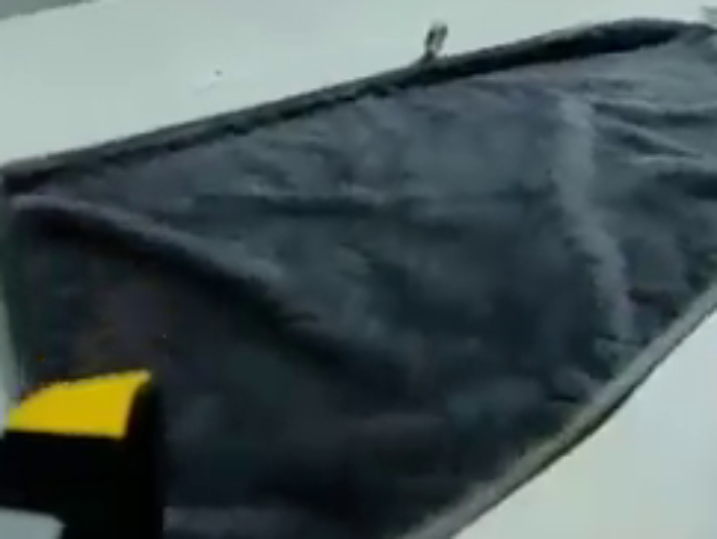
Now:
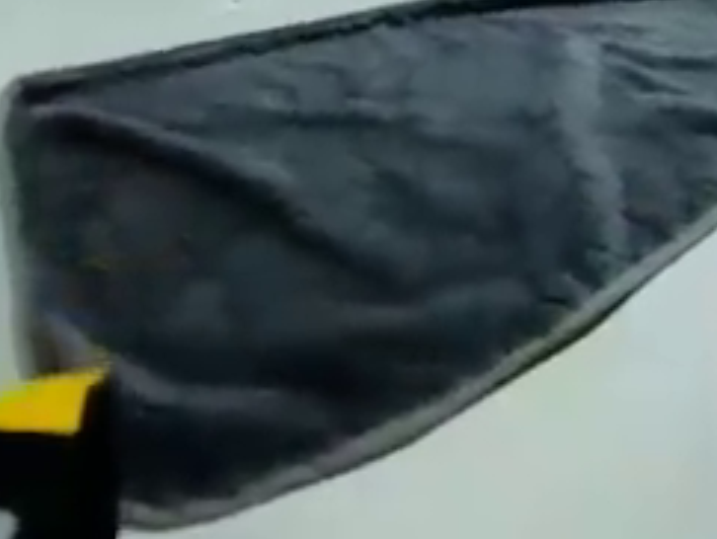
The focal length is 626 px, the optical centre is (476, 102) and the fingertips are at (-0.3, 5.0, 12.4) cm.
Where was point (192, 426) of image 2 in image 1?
out of view
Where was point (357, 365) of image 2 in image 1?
[362, 479]
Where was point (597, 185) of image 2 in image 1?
[601, 266]
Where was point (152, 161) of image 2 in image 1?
[141, 259]
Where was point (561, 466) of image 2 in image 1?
out of view
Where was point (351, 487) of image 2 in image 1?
out of view
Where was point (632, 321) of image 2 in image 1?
[646, 409]
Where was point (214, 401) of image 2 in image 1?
[220, 523]
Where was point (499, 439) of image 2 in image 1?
out of view
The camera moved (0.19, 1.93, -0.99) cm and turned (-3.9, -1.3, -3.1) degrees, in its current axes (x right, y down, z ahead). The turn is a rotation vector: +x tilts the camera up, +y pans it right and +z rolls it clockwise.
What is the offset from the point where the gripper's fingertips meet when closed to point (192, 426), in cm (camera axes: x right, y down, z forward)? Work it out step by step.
Match in image 1: out of view, so can't triangulate
Depth ≈ 15.6 cm
Right of the camera ≈ -8.6 cm
Down from the camera ≈ 9.8 cm
From the fingertips = (right, down, depth) − fingertips = (-8.6, 9.8, 15.6) − (-0.3, 5.0, 12.4) = (-8.3, 4.8, 3.2) cm
Would closing now pinch that exact spot? no
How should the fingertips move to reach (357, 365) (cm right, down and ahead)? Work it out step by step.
Match in image 1: (362, 479)
Lens distortion: too large to triangulate
Depth ≈ 18.7 cm
Right of the camera ≈ -3.9 cm
Down from the camera ≈ 8.5 cm
From the fingertips = (right, down, depth) − fingertips = (-3.9, 8.5, 18.7) − (-0.3, 5.0, 12.4) = (-3.6, 3.5, 6.3) cm
Would closing now pinch that exact spot? no
